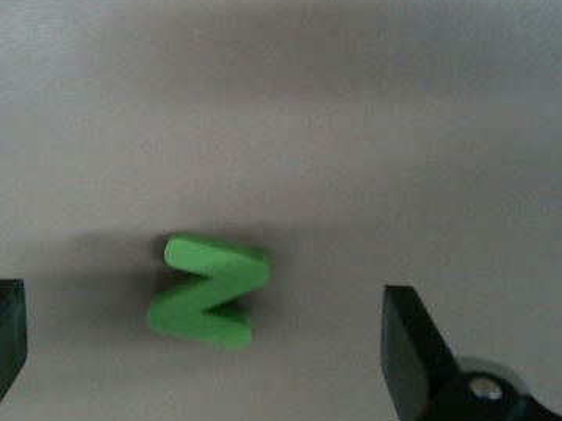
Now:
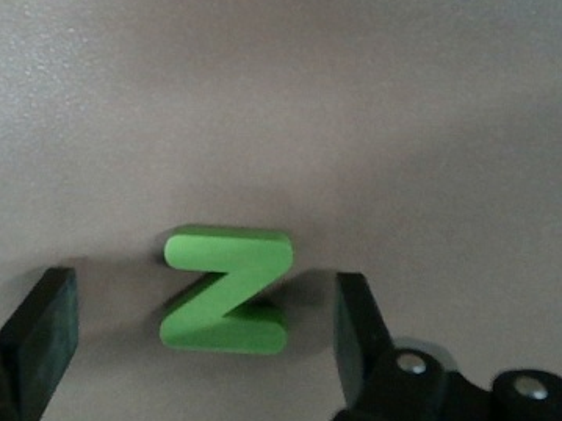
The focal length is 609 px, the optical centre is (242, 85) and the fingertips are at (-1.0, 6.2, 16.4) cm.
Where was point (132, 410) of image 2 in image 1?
[112, 376]
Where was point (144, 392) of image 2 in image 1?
[126, 362]
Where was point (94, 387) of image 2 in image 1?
[81, 353]
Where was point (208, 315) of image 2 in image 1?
[190, 309]
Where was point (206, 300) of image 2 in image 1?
[190, 297]
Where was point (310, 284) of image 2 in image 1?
[279, 292]
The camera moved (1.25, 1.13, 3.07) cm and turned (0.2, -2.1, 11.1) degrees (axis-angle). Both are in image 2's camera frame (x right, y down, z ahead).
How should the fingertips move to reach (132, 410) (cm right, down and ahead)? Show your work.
Match in image 1: (112, 376)
Lens distortion: small
With the camera's turn undone = (112, 376) rotated by (-0.2, 2.1, -11.1) degrees = (193, 394)
Disparity in x = 193 - 132 = 61 px
Pixels from centre = 193 - 242 = -49 px
Depth = (focal length × move right - pixels from centre × move ahead) / disparity = (609 × 1.25 - (-49) × 3.07) / 61 = (761.25 - (-150.43)) / 61 = 911.68 / 61 = 14.9 cm
Right of the camera = (x - centre x) × depth / focal length = (132 - 242) × 14.9 / 609 = -2.7 cm
Down from the camera = (y - centre y) × depth / focal length = (410 - 85) × 14.9 / 609 = 8.0 cm
Offset = (right, down, depth) - fingertips = (-2.7, 8.0, 14.9) - (-1.0, 6.2, 16.4) = (-1.7, 1.8, -1.5) cm
Between the fingers? maybe
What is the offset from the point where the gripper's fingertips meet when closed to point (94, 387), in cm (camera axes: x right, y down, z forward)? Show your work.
Match in image 1: (81, 353)
Lens distortion: small
With the camera's turn undone = (81, 353) rotated by (-0.2, 2.1, -11.1) degrees = (159, 377)
Disparity in x = 159 - 94 = 65 px
Pixels from centre = 159 - 242 = -83 px
Depth = (focal length × move right - pixels from centre × move ahead) / disparity = (609 × 1.25 - (-83) × 3.07) / 65 = (761.25 - (-254.81)) / 65 = 1016.06 / 65 = 15.6 cm
Right of the camera = (x - centre x) × depth / focal length = (94 - 242) × 15.6 / 609 = -3.8 cm
Down from the camera = (y - centre y) × depth / focal length = (387 - 85) × 15.6 / 609 = 7.7 cm
Offset = (right, down, depth) - fingertips = (-3.8, 7.7, 15.6) - (-1.0, 6.2, 16.4) = (-2.8, 1.5, -0.8) cm
Between the fingers? maybe
